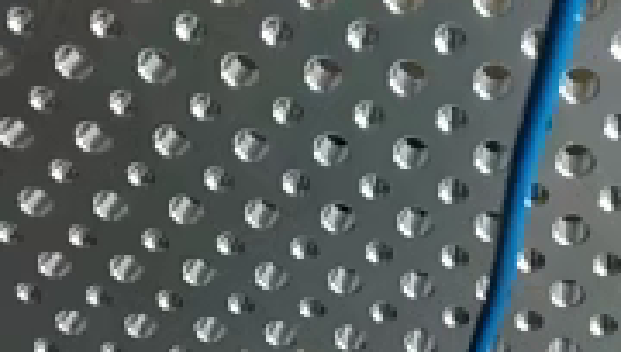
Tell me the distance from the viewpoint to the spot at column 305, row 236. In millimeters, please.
about 276mm
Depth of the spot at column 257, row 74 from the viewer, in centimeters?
about 25.5cm
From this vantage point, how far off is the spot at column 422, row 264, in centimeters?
about 27.2cm
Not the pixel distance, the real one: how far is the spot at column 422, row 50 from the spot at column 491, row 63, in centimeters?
about 1.6cm
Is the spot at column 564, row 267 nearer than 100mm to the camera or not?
no
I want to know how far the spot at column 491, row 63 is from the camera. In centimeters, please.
about 23.8cm
